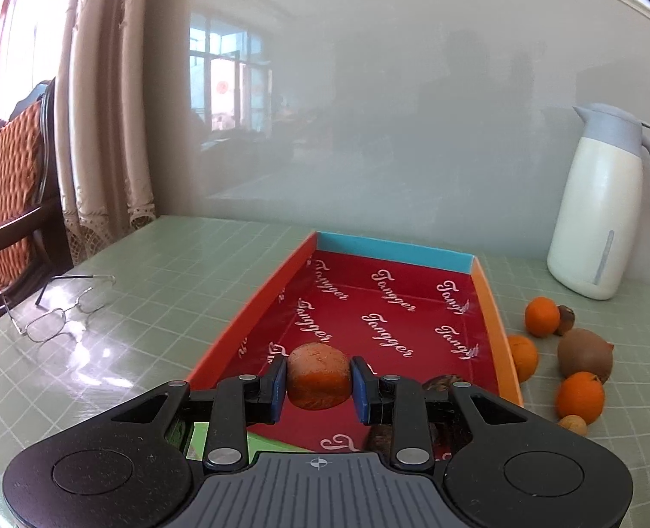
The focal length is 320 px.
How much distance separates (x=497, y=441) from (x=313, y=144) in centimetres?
49.9

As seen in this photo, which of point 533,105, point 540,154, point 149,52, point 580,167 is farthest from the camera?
point 149,52

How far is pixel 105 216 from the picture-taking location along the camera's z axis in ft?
1.704

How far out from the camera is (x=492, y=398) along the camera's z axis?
80mm

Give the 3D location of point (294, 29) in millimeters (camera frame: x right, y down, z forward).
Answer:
(-47, -385, 421)

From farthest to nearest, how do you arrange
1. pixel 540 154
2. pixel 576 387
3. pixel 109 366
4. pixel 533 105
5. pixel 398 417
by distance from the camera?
1. pixel 540 154
2. pixel 533 105
3. pixel 109 366
4. pixel 576 387
5. pixel 398 417

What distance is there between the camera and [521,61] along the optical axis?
34.4cm

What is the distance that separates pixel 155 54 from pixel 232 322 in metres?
0.631

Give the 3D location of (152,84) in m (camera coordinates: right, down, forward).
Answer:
(-0.350, -0.378, 0.517)

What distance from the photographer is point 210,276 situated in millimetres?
352

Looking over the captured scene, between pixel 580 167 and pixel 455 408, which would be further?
pixel 580 167

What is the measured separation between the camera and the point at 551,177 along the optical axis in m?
0.399

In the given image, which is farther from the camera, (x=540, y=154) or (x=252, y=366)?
(x=540, y=154)

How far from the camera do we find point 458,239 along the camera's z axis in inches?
19.12

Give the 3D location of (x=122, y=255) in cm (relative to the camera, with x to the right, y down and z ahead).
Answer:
(-29.2, -1.7, 39.9)

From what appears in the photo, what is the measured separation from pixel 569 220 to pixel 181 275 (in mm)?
500

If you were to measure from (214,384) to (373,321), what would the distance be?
6.35 inches

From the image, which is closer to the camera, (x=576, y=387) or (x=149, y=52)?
(x=576, y=387)

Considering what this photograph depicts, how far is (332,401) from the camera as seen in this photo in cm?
12.2

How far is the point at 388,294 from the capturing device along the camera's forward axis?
0.324 m

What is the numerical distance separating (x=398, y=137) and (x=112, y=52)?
22.27 inches

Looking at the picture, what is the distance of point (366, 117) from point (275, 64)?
0.179 meters

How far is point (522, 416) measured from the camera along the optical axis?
2.65 inches
